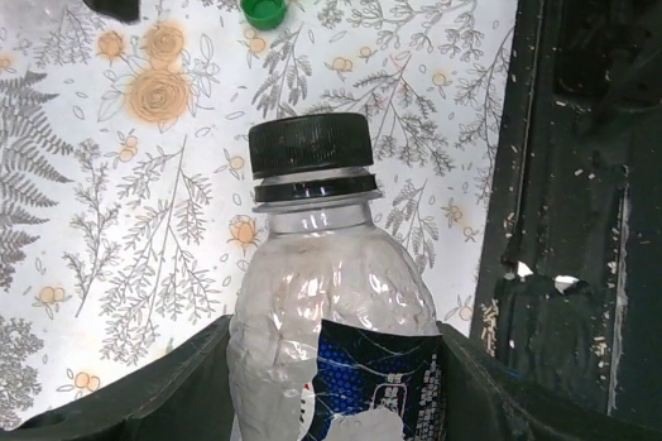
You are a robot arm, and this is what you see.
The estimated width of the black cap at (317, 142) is 0.012 m.
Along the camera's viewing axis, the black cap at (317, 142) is 0.108 m out.
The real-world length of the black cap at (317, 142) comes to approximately 0.028 m.
